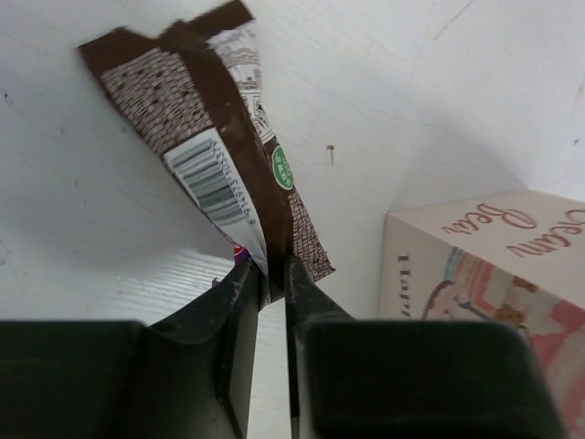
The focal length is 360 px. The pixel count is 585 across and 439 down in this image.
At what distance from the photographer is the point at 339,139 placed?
0.551ft

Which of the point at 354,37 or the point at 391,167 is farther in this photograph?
the point at 391,167

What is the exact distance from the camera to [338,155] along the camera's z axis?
6.71 inches

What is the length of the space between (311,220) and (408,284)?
60 millimetres

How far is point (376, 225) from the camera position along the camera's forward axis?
0.192 meters

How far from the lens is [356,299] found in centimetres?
20.4

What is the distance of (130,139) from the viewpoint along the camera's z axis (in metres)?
0.136

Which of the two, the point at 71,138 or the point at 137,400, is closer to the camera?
the point at 137,400

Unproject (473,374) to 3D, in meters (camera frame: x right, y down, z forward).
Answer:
(0.017, 0.013, 0.031)

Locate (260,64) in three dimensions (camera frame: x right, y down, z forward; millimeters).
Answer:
(-10, -63, 142)

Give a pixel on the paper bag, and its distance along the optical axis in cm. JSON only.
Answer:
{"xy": [494, 266], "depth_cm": 12.8}

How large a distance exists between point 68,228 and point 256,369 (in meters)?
0.117

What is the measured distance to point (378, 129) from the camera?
17.4cm

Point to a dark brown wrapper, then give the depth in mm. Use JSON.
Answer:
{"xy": [212, 136], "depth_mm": 124}

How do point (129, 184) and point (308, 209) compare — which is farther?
point (308, 209)

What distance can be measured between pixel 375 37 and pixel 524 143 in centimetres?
12.3

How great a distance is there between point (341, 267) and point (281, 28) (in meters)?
0.117

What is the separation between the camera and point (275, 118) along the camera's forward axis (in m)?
0.154

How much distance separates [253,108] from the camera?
133mm
